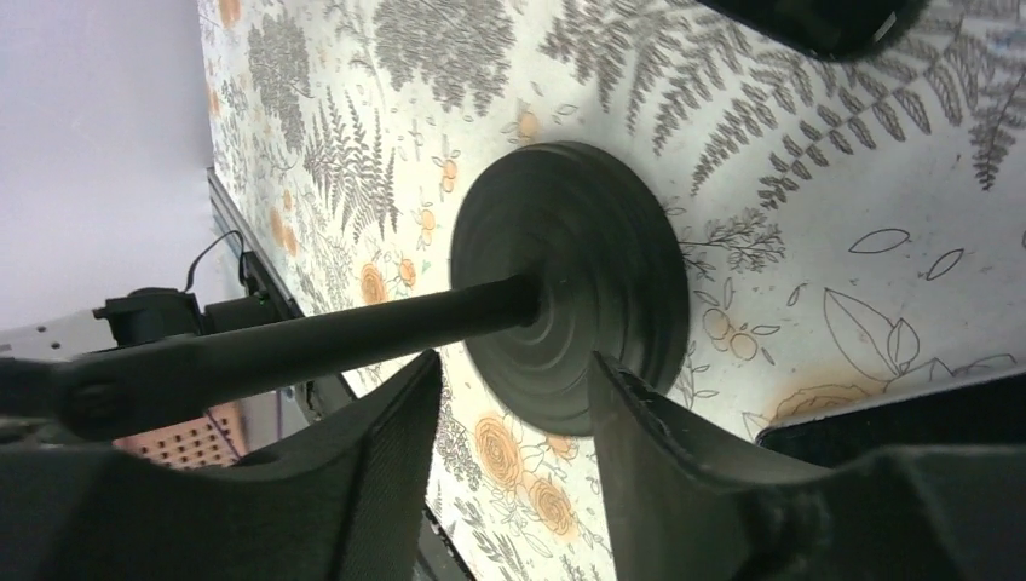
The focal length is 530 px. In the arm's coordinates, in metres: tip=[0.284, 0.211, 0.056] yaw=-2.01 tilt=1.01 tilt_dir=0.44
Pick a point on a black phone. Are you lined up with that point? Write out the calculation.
Black phone: pixel (831, 29)
Spot straight below the gripper: (611, 327)
Offset right in the picture ≈ 0.052 m
Offset up in the picture ≈ 0.084 m
Picture right, in the arm's axes = (cos(yaw), sin(yaw)) = (cos(-2.01), sin(-2.01)) = (-0.425, -0.905)
Picture up, in the arm's axes = (-sin(yaw), cos(yaw)) = (0.905, -0.425)
Move = offset right × picture right + offset up × picture up = 0.052 × (-0.425, -0.905) + 0.084 × (0.905, -0.425) = (0.054, -0.083) m
New position = tip + move = (0.284, 0.211) + (0.054, -0.083) = (0.338, 0.128) m
Distance to move = √(0.054² + (-0.083)²) = 0.099 m
Lined up (within 0.02 m)? 0.099 ≥ 0.02, so no
